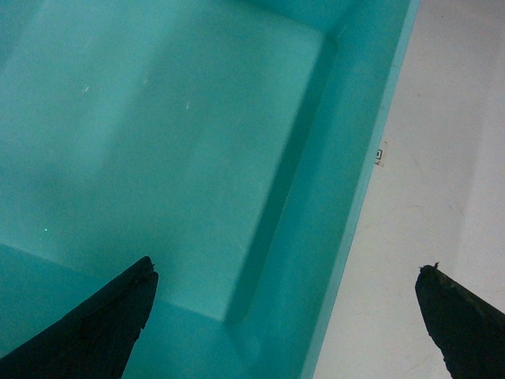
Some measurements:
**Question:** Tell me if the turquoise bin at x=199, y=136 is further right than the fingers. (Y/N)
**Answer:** N

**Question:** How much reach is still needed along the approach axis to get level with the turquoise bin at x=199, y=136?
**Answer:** 13.4 cm

